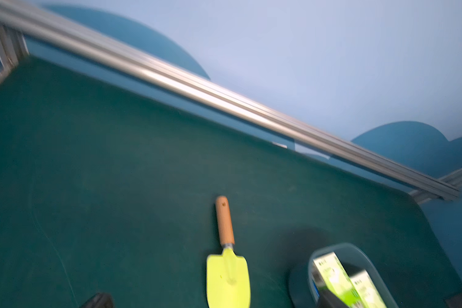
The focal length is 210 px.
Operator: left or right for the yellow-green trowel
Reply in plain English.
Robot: I'd say right.
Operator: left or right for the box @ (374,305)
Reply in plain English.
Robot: I'd say right.
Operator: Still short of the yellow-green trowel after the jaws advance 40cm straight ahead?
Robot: No
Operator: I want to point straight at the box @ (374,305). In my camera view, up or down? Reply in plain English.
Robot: Down, in its own frame.
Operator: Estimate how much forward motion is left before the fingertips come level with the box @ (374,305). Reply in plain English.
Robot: Still 13.6cm.
